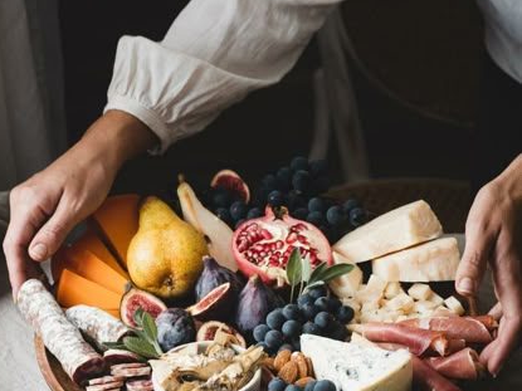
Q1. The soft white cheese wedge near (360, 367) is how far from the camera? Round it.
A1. ~1.3 metres

